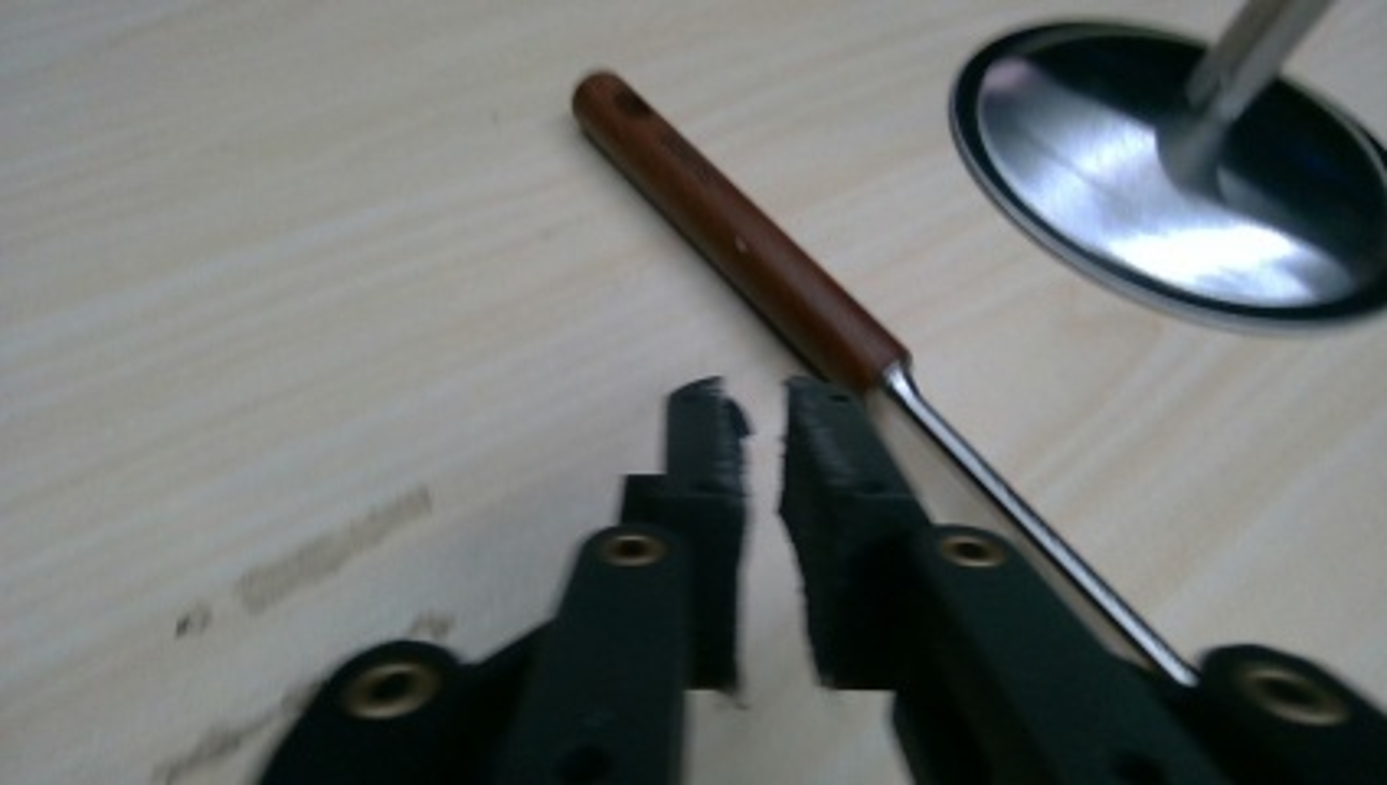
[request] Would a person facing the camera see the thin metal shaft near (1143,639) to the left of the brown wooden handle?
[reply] yes
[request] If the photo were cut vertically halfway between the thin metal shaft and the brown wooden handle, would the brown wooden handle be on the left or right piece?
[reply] left
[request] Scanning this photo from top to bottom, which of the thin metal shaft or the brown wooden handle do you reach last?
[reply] the thin metal shaft
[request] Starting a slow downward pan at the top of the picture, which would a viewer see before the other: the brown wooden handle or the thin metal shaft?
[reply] the brown wooden handle
